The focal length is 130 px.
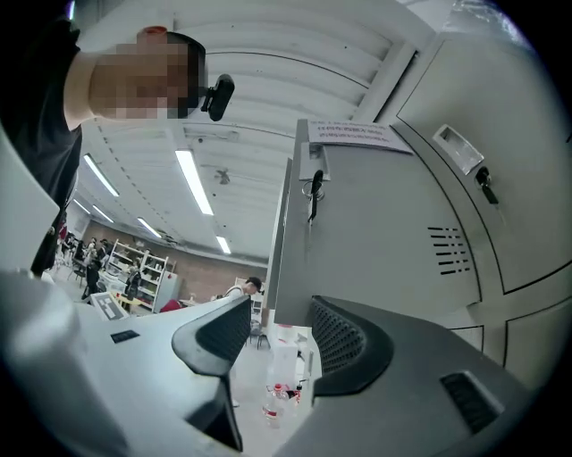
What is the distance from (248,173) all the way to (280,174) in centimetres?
44.0

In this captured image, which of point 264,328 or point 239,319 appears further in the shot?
point 264,328

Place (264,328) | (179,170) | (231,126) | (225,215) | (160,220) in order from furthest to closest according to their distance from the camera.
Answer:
(264,328) > (160,220) > (225,215) > (179,170) > (231,126)

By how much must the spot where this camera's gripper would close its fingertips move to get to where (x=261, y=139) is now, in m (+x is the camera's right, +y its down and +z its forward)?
(-0.242, -1.068, 1.214)

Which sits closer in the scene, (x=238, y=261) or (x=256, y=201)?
(x=256, y=201)

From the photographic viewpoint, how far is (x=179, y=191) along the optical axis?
2180mm

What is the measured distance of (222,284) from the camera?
4305 mm

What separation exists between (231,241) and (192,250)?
1.709m

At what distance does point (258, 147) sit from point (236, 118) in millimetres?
409

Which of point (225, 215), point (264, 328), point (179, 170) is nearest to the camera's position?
point (179, 170)

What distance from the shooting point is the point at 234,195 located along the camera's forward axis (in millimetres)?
2205

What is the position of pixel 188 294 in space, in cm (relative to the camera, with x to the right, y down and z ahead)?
(-328.2, 220.4, 379.9)

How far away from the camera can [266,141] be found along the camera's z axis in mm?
1337

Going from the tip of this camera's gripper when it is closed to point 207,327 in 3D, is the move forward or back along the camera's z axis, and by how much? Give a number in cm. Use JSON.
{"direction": "back", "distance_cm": 5.5}

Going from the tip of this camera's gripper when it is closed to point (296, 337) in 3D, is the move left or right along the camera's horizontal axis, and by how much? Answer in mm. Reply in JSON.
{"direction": "right", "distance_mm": 165}

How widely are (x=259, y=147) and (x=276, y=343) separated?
239.9cm

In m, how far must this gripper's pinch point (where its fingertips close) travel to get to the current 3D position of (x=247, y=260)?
5.012

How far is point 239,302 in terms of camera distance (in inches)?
3.34

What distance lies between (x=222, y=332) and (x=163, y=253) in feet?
20.174

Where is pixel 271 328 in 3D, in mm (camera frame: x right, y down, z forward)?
(-383, 2954, 3568)

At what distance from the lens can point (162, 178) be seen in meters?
1.860

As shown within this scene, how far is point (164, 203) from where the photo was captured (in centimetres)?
252.5

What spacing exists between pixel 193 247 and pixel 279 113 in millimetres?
4970

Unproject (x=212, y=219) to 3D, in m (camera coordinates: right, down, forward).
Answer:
(-1.632, -0.268, 2.858)

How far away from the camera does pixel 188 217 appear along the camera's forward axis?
3011 mm

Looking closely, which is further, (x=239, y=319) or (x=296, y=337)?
(x=296, y=337)

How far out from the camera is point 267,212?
8.451 feet
